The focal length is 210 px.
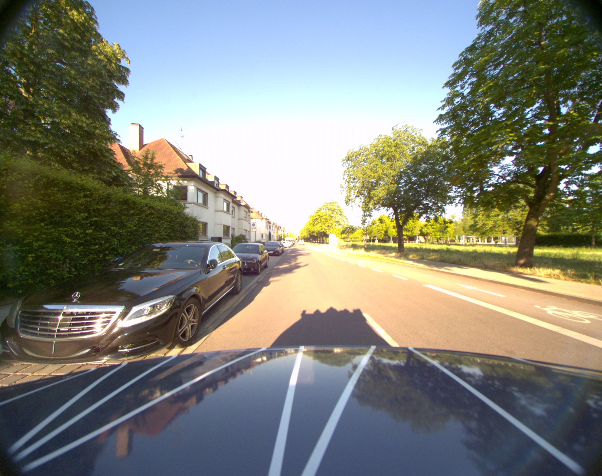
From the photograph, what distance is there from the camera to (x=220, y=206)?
23334 millimetres

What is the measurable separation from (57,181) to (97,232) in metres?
1.63

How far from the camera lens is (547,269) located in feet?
28.2

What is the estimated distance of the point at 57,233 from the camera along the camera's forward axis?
16.6 feet

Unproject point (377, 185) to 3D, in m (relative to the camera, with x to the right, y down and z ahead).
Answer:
(5.94, -4.32, 16.79)

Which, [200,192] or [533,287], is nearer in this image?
[533,287]

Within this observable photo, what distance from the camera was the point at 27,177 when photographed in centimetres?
448

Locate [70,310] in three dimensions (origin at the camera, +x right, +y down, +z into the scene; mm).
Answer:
(-2559, 773, 2338)

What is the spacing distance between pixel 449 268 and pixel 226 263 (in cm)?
1047

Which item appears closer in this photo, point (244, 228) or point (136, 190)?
point (136, 190)

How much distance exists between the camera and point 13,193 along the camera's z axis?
13.6 ft

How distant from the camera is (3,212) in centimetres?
407

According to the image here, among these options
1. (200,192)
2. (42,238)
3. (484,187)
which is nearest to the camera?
(42,238)

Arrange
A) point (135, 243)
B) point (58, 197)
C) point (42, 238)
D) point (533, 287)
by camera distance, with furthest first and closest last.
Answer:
point (135, 243) → point (533, 287) → point (58, 197) → point (42, 238)

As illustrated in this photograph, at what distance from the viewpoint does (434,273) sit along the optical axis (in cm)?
932

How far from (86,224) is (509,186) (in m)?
16.6

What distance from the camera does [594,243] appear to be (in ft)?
92.8

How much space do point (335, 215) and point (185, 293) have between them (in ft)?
176

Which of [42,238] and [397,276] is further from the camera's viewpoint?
[397,276]

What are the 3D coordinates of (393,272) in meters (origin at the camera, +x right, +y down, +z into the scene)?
(4.45, 1.54, 10.29)

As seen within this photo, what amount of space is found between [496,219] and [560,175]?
1292 inches

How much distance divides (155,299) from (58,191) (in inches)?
190

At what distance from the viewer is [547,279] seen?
717 cm
